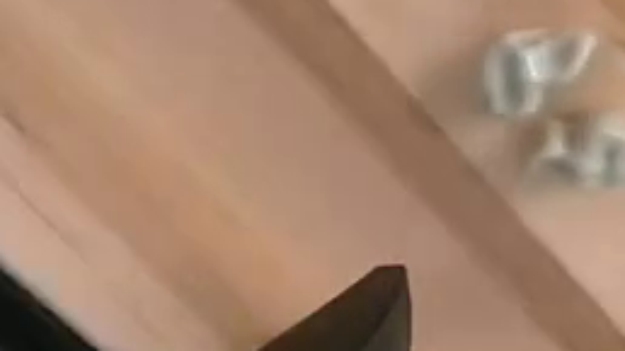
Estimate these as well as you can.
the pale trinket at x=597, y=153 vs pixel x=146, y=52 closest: the pale trinket at x=597, y=153
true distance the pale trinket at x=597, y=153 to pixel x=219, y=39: 0.066 m
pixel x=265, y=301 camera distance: 0.164 m
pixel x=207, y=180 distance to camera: 0.154 m
